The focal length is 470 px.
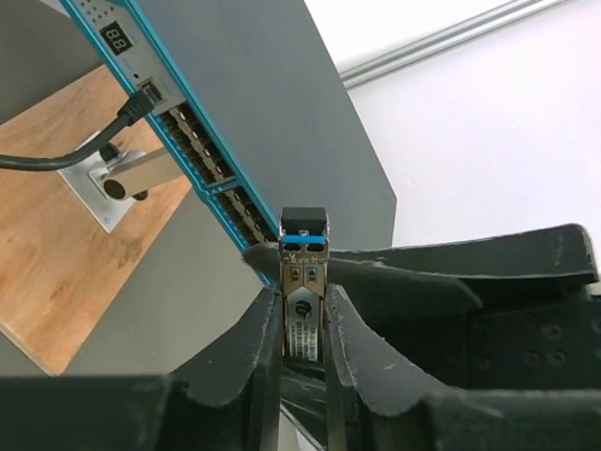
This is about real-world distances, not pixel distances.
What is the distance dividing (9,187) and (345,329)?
0.49 meters

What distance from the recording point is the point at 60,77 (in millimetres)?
596

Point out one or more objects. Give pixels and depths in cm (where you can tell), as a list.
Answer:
- small metal bracket (118, 181): 53.3 cm
- blue band (304, 239)

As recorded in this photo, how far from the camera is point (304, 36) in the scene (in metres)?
0.48

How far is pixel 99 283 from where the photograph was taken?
551 mm

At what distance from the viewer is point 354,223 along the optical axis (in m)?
0.48

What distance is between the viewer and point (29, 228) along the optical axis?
487 millimetres

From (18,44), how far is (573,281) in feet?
2.04

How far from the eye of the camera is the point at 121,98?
0.67 meters

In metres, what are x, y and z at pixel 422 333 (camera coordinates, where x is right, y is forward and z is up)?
(0.049, 0.189, -0.043)

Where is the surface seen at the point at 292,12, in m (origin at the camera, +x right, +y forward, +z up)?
(-0.008, 0.471, 0.212)

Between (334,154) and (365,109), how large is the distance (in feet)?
1.67

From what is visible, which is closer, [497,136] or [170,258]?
[170,258]

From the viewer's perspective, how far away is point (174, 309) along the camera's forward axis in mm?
671

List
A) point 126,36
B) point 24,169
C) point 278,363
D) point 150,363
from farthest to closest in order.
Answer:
point 150,363, point 126,36, point 24,169, point 278,363

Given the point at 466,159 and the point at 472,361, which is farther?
the point at 466,159

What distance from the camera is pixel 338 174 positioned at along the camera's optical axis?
0.47 meters

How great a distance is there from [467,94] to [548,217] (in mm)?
266
